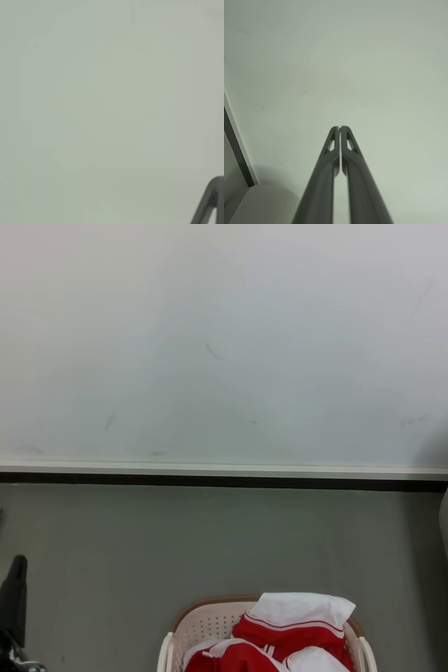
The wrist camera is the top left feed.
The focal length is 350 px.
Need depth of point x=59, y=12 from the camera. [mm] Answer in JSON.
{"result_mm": 558}
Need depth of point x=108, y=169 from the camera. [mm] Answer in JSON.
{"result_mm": 650}
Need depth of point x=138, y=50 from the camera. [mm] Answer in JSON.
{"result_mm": 548}
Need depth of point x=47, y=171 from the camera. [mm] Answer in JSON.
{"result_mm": 682}
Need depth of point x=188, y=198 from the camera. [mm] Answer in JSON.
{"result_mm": 635}
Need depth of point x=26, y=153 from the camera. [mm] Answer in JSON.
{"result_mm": 675}
